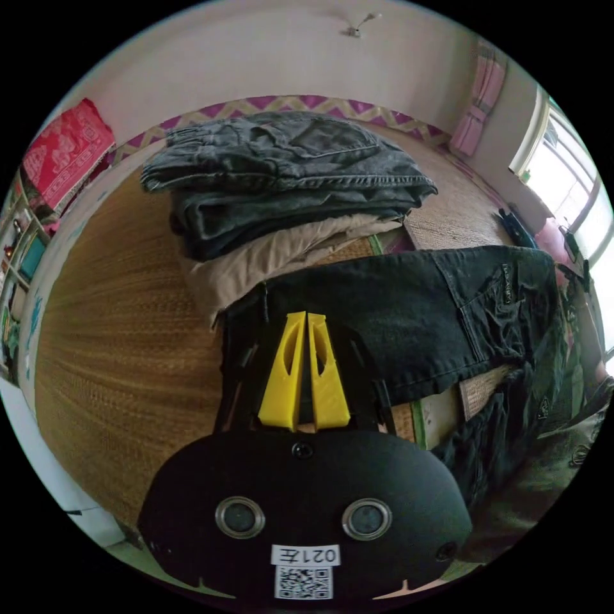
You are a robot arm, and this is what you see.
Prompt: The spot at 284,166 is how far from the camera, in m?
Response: 0.126 meters

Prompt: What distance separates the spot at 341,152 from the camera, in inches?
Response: 6.9 inches

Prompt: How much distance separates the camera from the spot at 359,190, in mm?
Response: 187 millimeters

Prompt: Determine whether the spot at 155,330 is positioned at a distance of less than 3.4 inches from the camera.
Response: No

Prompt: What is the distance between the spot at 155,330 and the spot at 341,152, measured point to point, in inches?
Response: 12.7 inches

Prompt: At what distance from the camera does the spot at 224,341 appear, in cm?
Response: 17.7 centimeters

